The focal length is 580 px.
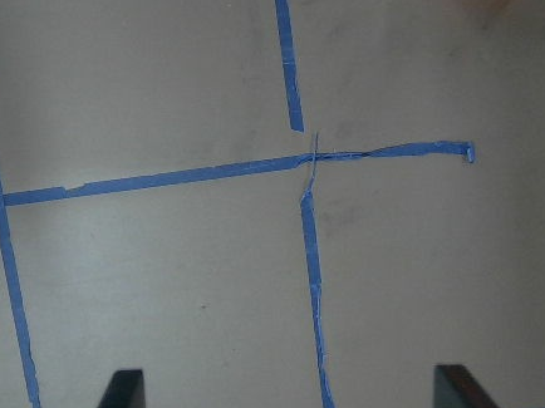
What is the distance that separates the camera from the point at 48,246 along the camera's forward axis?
1.531ft

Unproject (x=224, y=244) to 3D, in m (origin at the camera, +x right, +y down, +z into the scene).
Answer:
(-0.039, 0.032, 0.473)

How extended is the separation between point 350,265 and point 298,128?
0.120 m

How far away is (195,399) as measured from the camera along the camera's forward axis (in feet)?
1.627

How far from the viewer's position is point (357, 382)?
49.9cm

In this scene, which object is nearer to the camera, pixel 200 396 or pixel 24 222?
pixel 24 222

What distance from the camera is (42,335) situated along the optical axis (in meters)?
0.480

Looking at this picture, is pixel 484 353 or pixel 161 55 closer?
pixel 161 55

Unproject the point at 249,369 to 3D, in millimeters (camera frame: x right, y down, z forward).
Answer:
(-20, 138, 493)

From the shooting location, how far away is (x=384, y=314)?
48.9 cm

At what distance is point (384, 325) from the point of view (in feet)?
1.610

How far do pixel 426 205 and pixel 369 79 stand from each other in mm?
110

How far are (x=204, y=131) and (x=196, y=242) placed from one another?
0.091 metres

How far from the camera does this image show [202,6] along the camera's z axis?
0.438 m

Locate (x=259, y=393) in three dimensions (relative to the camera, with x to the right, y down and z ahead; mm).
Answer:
(-11, 159, 497)

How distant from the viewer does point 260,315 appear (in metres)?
0.485

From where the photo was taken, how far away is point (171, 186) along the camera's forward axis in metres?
0.462

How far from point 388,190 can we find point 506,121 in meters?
0.106

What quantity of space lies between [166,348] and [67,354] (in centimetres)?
8.3

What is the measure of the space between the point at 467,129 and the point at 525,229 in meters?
0.094
